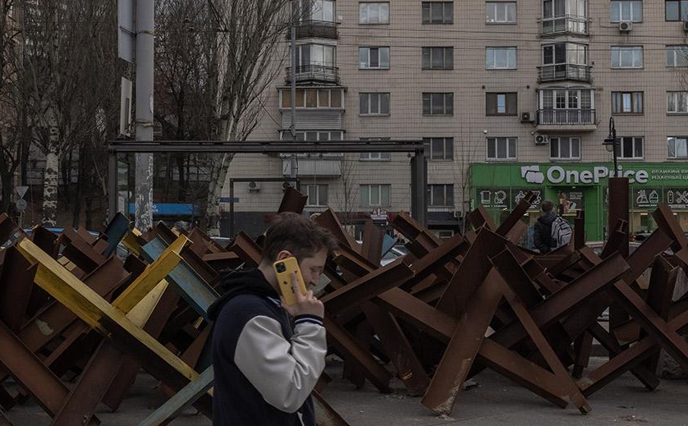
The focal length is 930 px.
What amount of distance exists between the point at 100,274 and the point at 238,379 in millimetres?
4333

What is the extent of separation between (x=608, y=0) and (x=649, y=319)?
4913 cm

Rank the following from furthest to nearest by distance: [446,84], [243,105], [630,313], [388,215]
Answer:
[446,84]
[243,105]
[388,215]
[630,313]

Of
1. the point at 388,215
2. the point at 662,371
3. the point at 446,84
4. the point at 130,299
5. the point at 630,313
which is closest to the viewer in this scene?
the point at 130,299

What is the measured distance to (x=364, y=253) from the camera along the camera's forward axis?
896 cm

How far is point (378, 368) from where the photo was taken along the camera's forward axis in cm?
790

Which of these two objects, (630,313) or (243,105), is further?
(243,105)

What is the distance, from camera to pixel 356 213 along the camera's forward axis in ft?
41.0

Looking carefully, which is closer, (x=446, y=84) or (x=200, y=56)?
(x=200, y=56)

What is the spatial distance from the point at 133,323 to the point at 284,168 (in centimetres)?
787

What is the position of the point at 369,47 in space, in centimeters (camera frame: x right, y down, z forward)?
(144, -933, 5249)

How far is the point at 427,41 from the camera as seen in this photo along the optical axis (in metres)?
52.8

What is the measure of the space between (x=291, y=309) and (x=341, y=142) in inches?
368

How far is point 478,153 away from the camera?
172ft

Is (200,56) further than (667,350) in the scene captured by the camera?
Yes

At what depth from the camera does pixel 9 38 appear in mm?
31652

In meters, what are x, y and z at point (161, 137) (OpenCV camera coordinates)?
(-9.44, -3.90, 47.67)

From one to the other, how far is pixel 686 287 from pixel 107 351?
5.48m

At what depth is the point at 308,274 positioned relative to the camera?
3069mm

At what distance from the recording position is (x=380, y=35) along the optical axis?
52.7 m

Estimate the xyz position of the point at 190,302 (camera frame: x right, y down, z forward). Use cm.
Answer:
(-99, 58, 600)

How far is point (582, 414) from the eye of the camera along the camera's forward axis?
730 centimetres

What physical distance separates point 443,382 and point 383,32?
46978 millimetres
